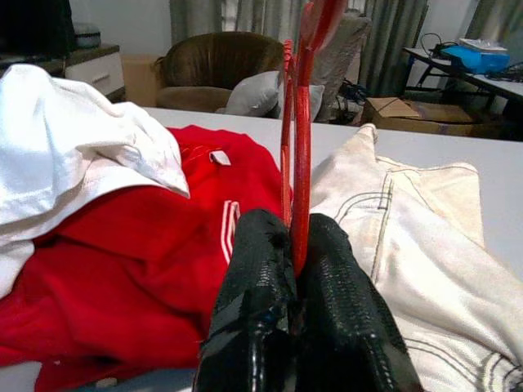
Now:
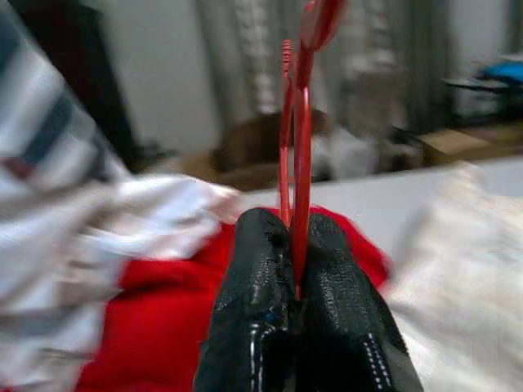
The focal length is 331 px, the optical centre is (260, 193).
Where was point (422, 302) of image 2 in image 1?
hidden
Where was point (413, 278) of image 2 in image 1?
hidden
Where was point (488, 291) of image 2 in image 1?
[360, 231]
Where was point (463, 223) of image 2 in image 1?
[364, 174]
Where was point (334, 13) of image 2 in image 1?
on the gripper
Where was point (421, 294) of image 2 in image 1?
hidden
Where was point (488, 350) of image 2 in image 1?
hidden
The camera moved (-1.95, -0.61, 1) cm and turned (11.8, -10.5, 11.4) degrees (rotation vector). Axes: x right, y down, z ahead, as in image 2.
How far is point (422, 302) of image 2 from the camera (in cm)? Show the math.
Match in image 1: hidden, so can't triangulate
Estimated depth ≈ 22.7 cm
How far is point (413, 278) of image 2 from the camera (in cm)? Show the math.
Match in image 1: hidden, so can't triangulate
Estimated depth ≈ 25.2 cm
